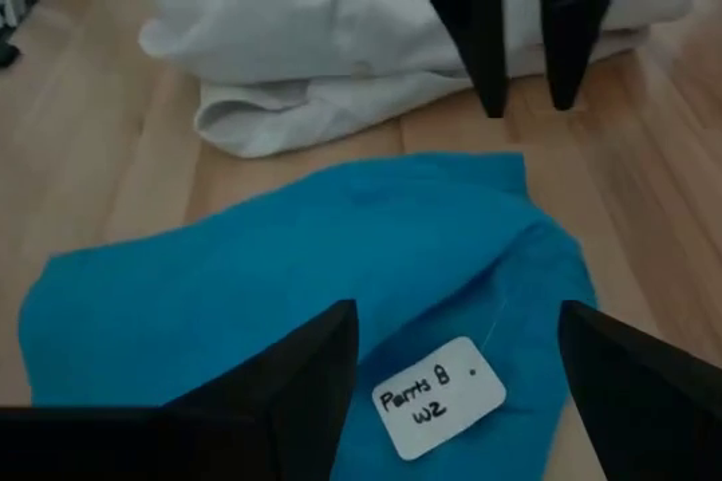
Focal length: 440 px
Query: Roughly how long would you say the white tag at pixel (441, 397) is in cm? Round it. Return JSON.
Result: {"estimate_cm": 5}
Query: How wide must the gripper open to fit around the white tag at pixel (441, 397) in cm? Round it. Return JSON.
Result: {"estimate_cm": 3}
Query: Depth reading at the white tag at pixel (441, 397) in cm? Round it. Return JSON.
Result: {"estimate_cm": 18}
